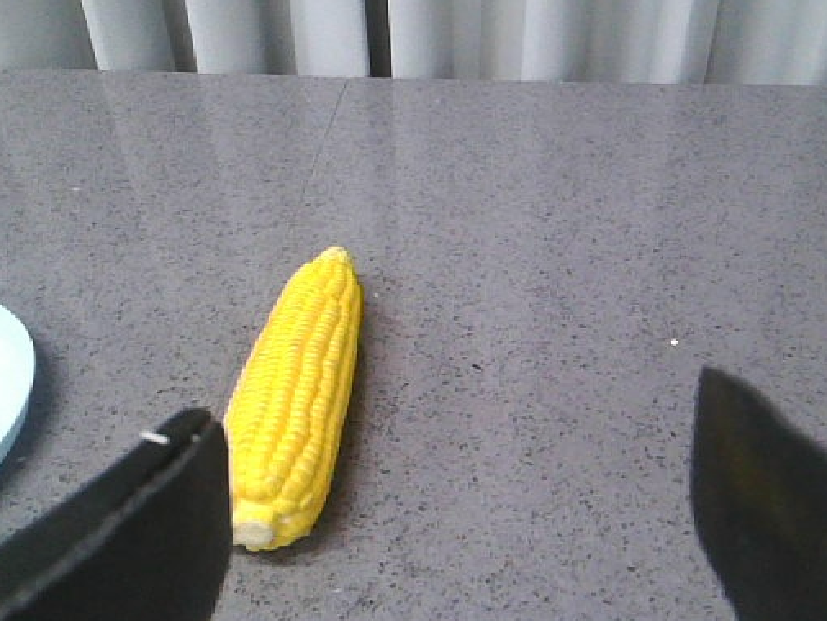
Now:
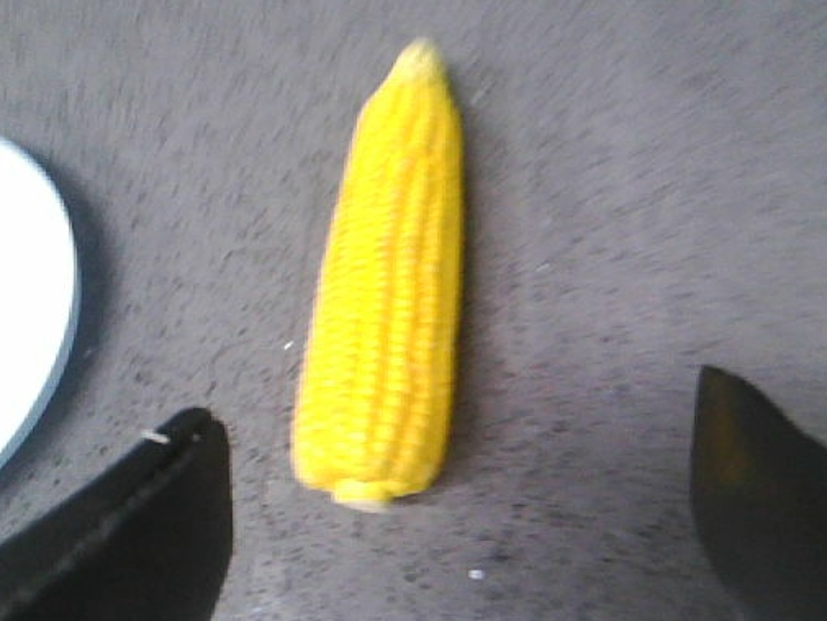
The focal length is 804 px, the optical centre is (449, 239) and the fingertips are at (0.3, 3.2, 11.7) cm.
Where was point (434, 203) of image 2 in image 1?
[337, 327]
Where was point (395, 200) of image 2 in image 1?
[307, 320]
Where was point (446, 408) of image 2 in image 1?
[330, 461]
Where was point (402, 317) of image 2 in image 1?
[304, 387]
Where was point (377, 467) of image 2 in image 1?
[270, 482]
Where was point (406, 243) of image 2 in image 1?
[313, 344]
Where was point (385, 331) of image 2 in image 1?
[289, 394]
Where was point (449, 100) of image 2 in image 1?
[355, 279]
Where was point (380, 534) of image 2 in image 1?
[260, 589]
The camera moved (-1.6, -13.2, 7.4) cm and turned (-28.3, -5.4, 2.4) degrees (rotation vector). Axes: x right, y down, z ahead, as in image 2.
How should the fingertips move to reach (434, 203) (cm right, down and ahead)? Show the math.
In image 1: (337, 327)
Lens distortion: small
Without the rotation = (337, 327) rotated by (28.3, 5.4, -2.4) degrees = (405, -82)
Shift in y = -82 − 203 = -285 px
Pixels from centre = -82 − 239 = -321 px
Depth = (focal length × move down − pixels from centre × move ahead) / shift = (804 × (-13.2) − (-321) × 7.4) / (-285) = (-10612.8 − (-2375.4)) / (-285) = -8237.4 / (-285) = 28.9 cm
Right of the camera = (x − centre x) × depth / focal length = (434 − 449) × 28.9 / 804 = -0.5 cm
Down from the camera = (y − centre y) × depth / focal length = (203 − 239) × 28.9 / 804 = -1.3 cm
Offset = (right, down, depth) − fingertips = (-0.5, -1.3, 28.9) − (0.3, 3.2, 11.7) = (-0.8, -4.5, 17.2) cm
Is that point where the fingertips would close? no
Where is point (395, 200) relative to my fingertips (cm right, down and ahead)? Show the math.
In image 1: (307, 320)
Lens distortion: small
Without the rotation = (307, 320) rotated by (28.3, 5.4, -2.4) degrees = (373, -88)
Shift in y = -88 − 200 = -288 px
Pixels from centre = -88 − 239 = -327 px
Depth = (focal length × move down − pixels from centre × move ahead) / shift = (804 × (-13.2) − (-327) × 7.4) / (-288) = (-10612.8 − (-2419.8)) / (-288) = -8193 / (-288) = 28.4 cm
Right of the camera = (x − centre x) × depth / focal length = (395 − 449) × 28.4 / 804 = -1.9 cm
Down from the camera = (y − centre y) × depth / focal length = (200 − 239) × 28.4 / 804 = -1.4 cm
Offset = (right, down, depth) − fingertips = (-1.9, -1.4, 28.4) − (0.3, 3.2, 11.7) = (-2.2, -4.6, 16.7) cm
Is that point where the fingertips would close? no
